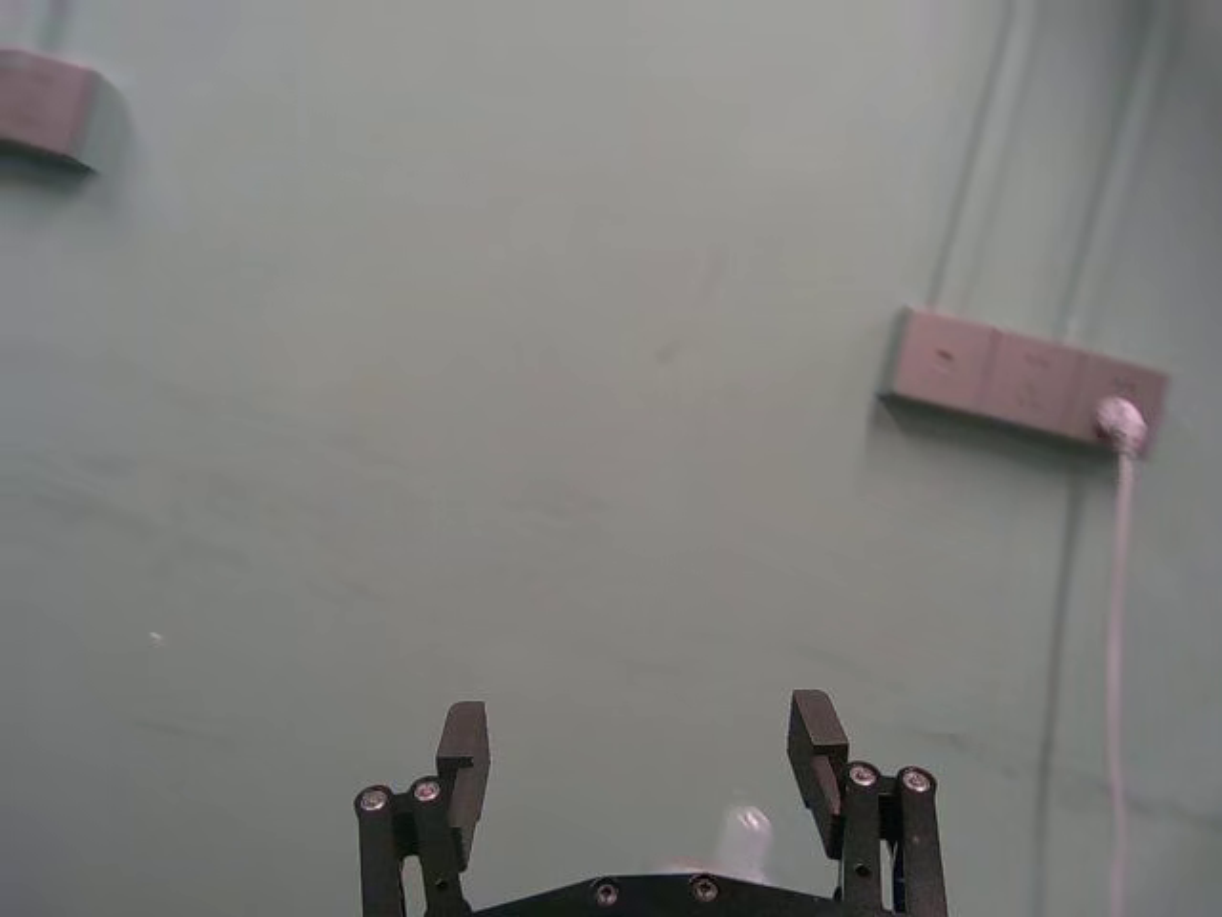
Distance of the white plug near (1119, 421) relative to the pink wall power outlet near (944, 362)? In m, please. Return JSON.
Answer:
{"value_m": 0.165}
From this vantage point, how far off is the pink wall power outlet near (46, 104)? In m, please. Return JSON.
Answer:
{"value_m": 0.701}
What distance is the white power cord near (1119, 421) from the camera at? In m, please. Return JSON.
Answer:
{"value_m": 0.682}
